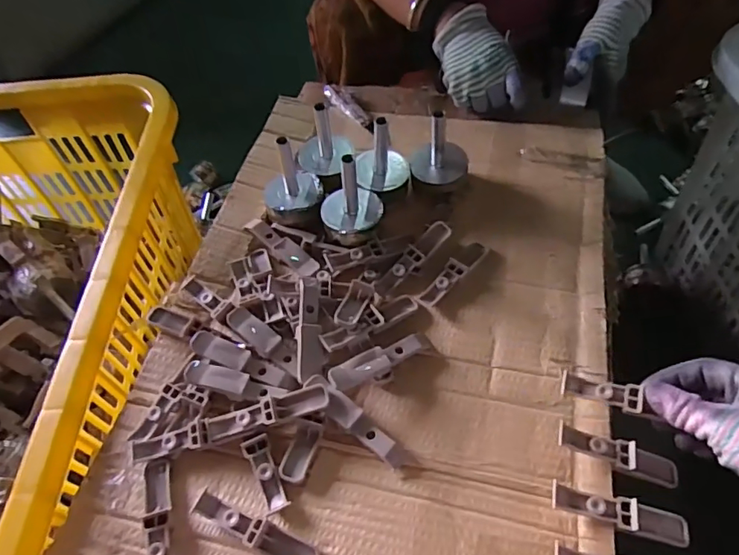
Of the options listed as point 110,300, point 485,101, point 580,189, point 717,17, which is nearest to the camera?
point 110,300

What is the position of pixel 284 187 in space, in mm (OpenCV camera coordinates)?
(-88, -94, 538)

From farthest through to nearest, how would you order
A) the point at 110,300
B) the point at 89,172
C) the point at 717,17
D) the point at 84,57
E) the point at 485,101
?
the point at 84,57
the point at 89,172
the point at 717,17
the point at 485,101
the point at 110,300

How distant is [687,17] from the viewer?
71.7 cm

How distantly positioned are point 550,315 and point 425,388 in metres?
0.140

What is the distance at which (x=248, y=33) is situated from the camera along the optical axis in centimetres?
221.7

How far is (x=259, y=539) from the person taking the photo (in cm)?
36.6

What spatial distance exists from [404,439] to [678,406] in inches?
8.07

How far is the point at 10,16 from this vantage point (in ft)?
4.767

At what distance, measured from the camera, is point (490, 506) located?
0.383 m

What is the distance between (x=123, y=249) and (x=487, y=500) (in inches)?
16.40

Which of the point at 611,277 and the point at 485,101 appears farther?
the point at 485,101

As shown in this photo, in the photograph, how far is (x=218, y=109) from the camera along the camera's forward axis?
2273 millimetres

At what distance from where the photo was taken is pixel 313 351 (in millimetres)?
450

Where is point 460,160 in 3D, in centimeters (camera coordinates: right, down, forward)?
(9.7, -12.4, 55.0)

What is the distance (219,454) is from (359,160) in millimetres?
323

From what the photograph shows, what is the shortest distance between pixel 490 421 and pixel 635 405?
0.110 meters

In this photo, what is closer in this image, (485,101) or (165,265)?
(485,101)

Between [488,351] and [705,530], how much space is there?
1.501ft

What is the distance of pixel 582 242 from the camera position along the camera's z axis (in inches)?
20.80

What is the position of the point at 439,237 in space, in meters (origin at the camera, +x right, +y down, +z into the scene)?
(0.071, -0.040, 0.520)

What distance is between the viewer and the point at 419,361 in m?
0.458
